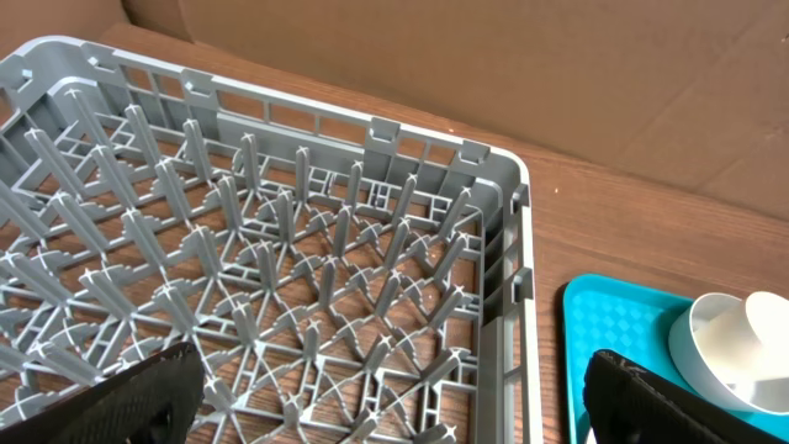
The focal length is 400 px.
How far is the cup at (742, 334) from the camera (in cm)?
39.5
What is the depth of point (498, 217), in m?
0.434
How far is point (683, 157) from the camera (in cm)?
55.4
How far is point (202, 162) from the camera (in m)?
0.410
